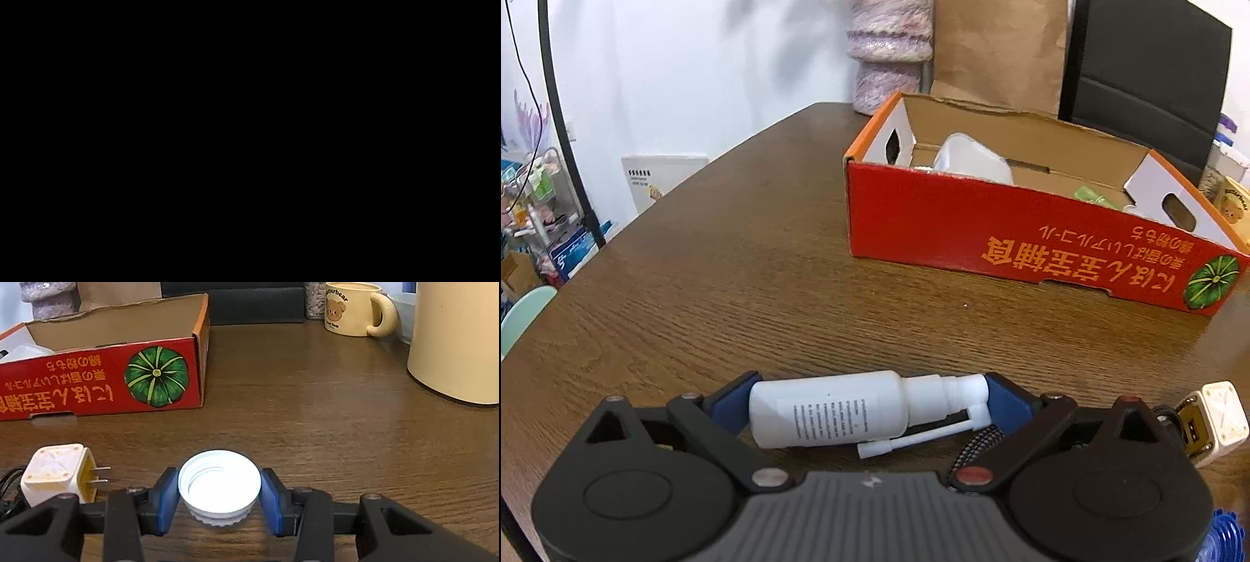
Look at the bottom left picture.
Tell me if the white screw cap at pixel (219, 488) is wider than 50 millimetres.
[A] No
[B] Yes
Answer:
A
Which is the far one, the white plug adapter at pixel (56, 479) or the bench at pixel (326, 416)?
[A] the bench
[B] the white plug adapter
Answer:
A
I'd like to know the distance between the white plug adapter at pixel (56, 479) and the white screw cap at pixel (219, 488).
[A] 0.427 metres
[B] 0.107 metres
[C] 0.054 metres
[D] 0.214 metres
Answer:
B
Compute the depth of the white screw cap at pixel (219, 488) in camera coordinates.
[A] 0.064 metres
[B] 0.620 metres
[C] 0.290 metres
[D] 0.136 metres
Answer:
D
